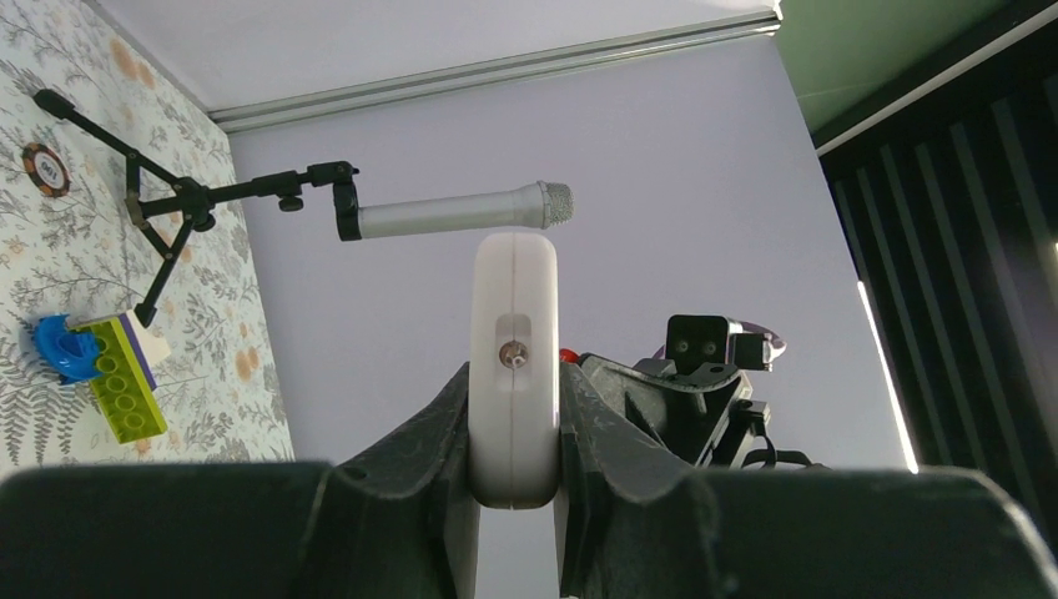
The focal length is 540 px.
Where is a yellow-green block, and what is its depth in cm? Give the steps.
Location: (122, 393)
Endpoints: (93, 323), (142, 438)
Apparent size = sqrt((142 - 93)**2 + (438 - 323)**2) = 125 px
Physical size ~ 9.5 cm
Distance from the camera = focal length * physical size / apparent size = 540 * 9.5 / 125 = 41.0 cm
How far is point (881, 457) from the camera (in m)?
0.88
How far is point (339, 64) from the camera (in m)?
0.78
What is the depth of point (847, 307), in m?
0.90
